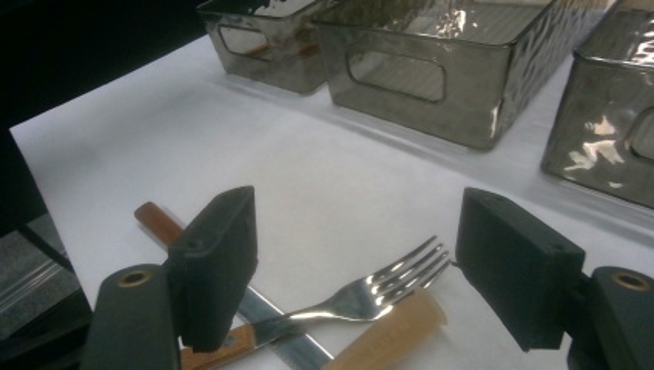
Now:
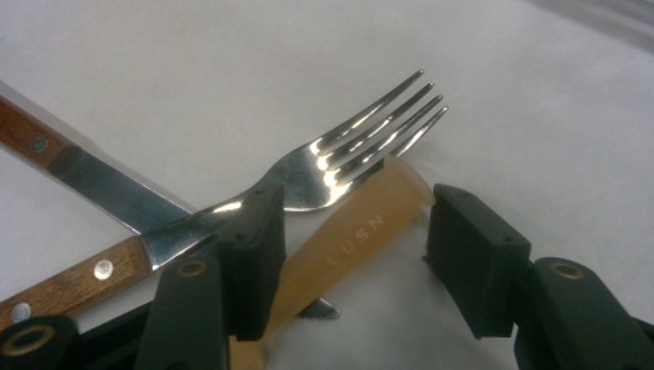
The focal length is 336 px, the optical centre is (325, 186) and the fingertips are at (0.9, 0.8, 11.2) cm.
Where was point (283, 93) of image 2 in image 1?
[351, 245]
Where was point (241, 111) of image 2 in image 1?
[324, 254]
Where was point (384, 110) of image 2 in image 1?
[411, 261]
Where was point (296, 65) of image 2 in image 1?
[361, 228]
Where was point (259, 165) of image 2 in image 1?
[332, 288]
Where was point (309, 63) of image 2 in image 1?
[368, 228]
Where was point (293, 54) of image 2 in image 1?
[359, 222]
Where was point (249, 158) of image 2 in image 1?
[326, 283]
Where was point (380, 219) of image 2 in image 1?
[407, 325]
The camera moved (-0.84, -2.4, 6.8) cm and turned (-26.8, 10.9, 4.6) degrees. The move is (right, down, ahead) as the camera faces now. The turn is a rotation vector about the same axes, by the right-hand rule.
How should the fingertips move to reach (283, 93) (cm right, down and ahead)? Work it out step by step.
Match in image 1: (351, 245)
Lens distortion: small, but the parallax is too slight for a reliable depth
Estimated depth ≈ 12.9 cm
Right of the camera = (x − centre x) × depth ÷ focal length = (283 − 325) × 12.9 ÷ 336 = -1.6 cm
Down from the camera = (y − centre y) × depth ÷ focal length = (93 − 186) × 12.9 ÷ 336 = -3.6 cm
From the fingertips = (right, down, depth) − fingertips = (-1.6, -3.6, 12.9) − (0.9, 0.8, 11.2) = (-2.5, -4.4, 1.7) cm
Is that point where the fingertips would close? no
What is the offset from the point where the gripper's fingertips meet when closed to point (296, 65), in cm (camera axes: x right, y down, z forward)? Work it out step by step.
Match in image 1: (361, 228)
Lens distortion: small
Corrected for the turn = (361, 228) rotated by (26.8, -10.9, -4.6) degrees = (293, 65)
Disparity in x = 293 − 296 = -3 px, too small to triangulate
Estimated depth ≈ 13.2 cm
Right of the camera = (x − centre x) × depth ÷ focal length = (296 − 325) × 13.2 ÷ 336 = -1.1 cm
Down from the camera = (y − centre y) × depth ÷ focal length = (65 − 186) × 13.2 ÷ 336 = -4.8 cm
From the fingertips = (right, down, depth) − fingertips = (-1.1, -4.8, 13.2) − (0.9, 0.8, 11.2) = (-2.0, -5.6, 2.0) cm
Is that point where the fingertips would close? no
